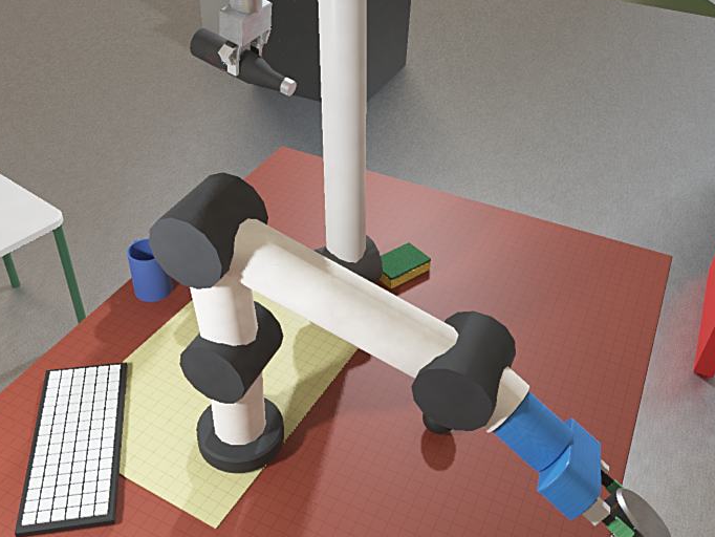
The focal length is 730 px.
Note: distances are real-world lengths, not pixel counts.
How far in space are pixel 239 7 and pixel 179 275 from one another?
67.0cm

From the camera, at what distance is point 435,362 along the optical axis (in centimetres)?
86.1

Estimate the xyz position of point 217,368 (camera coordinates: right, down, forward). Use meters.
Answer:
(-0.183, 0.131, 0.961)

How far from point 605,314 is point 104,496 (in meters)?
0.938

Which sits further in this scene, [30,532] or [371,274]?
[371,274]

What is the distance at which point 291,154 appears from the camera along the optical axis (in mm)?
1816

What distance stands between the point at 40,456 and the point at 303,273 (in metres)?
0.533

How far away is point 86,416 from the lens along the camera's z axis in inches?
44.88

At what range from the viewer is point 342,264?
1.283 meters

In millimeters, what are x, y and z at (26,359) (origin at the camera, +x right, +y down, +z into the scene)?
(-1003, 275, 2219)

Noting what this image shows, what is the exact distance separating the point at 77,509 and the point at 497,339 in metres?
0.623

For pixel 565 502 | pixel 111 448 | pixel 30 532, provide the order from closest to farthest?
pixel 565 502 < pixel 30 532 < pixel 111 448

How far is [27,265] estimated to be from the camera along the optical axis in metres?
2.559

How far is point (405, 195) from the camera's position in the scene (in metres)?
1.693

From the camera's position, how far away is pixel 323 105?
44.96 inches

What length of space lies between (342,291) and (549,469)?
321 millimetres

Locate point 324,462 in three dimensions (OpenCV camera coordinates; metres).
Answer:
(-0.050, 0.294, 1.115)

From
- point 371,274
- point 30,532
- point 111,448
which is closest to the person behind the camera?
point 30,532

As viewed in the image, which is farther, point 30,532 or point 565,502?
point 30,532

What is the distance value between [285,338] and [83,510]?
443mm

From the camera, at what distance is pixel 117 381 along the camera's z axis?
1.202 metres

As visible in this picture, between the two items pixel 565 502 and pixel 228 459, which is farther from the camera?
pixel 228 459

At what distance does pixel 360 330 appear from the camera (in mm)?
870
